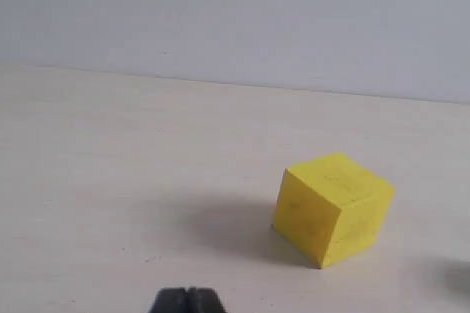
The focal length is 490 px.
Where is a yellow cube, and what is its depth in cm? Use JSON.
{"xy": [333, 203], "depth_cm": 35.4}
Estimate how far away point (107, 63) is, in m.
0.653
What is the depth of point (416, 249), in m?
0.418
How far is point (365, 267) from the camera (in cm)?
39.3
